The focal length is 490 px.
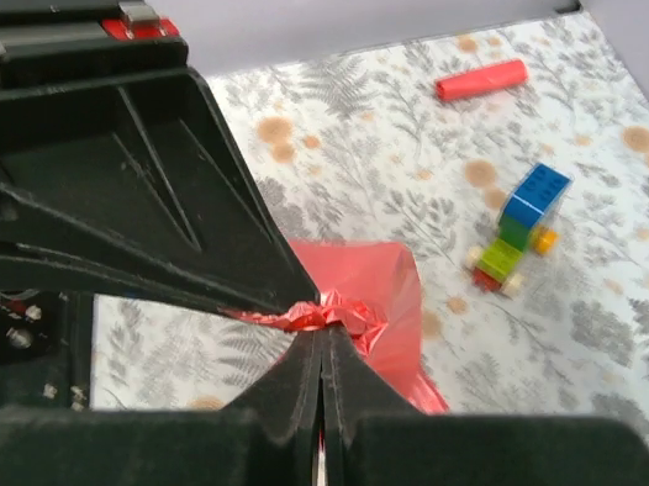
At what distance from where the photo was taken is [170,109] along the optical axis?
147mm

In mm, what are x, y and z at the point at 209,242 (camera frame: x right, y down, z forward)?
(-31, 0, 132)

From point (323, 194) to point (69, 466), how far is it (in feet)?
1.82

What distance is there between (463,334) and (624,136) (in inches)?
13.30

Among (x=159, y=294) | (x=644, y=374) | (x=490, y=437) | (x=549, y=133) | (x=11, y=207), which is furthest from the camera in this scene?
(x=549, y=133)

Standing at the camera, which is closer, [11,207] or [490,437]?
[490,437]

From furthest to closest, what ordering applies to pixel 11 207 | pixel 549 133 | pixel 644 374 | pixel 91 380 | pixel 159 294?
pixel 549 133 > pixel 91 380 > pixel 644 374 > pixel 159 294 > pixel 11 207

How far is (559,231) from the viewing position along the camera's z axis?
1.760 ft

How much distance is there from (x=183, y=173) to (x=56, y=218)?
3.9cm

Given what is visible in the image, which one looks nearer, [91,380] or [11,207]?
[11,207]

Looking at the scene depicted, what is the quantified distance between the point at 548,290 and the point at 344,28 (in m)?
0.48

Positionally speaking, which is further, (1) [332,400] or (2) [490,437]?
(1) [332,400]

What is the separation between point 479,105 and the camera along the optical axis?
63.5 cm

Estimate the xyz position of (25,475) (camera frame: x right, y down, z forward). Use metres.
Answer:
(-0.020, 0.015, 0.031)

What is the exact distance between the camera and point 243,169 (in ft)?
0.47

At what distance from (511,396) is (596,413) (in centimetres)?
7.8

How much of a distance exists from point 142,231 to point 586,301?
0.49 meters

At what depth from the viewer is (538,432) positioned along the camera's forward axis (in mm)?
33

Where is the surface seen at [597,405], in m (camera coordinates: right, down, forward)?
(0.257, 0.152, 0.443)

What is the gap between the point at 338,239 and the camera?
21.70 inches

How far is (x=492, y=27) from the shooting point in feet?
2.32

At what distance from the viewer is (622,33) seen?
65.3cm

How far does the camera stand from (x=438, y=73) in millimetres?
668
